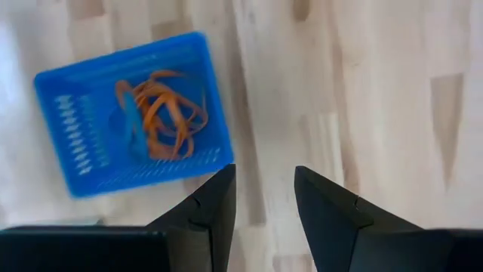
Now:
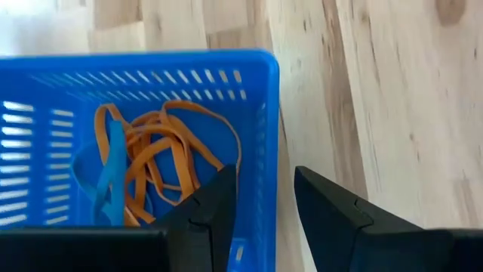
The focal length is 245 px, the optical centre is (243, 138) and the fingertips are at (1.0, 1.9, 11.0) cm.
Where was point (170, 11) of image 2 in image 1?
[125, 9]
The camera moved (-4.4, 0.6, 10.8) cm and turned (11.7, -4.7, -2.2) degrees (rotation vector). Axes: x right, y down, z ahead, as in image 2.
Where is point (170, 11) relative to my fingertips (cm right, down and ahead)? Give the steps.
In image 1: (125, 9)
Lens distortion: small
With the camera's turn undone = (125, 9) rotated by (-11.7, 4.7, 2.2) degrees = (161, 67)
Parallax in y = 67 - 11 = 56 px
Pixels from centre = 67 - 138 = -71 px
Depth = (focal length * move down - pixels from centre * move ahead) / parallax = (245 * 0.6 - (-71) * 10.8) / 56 = (147 - (-766.8)) / 56 = 913.8 / 56 = 16.3 cm
Right of the camera = (x - centre x) * depth / focal length = (170 - 243) * 16.3 / 245 = -4.9 cm
Down from the camera = (y - centre y) * depth / focal length = (11 - 138) * 16.3 / 245 = -8.4 cm
Offset = (right, down, depth) - fingertips = (-4.9, -8.4, 16.3) - (1.0, 1.9, 11.0) = (-5.9, -10.3, 5.3) cm
Is that point where the fingertips would close? no
